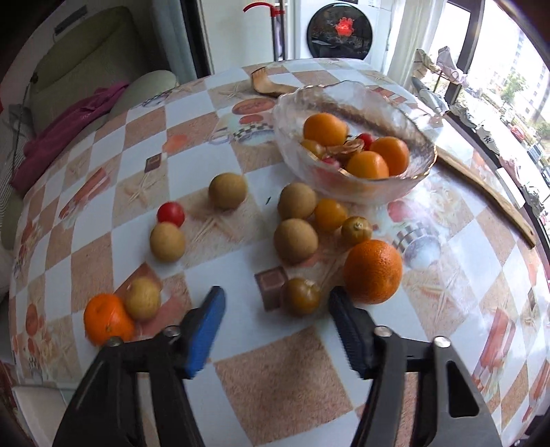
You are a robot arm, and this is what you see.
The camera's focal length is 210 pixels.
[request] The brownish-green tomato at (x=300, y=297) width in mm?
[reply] 21
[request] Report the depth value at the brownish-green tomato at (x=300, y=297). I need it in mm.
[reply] 109
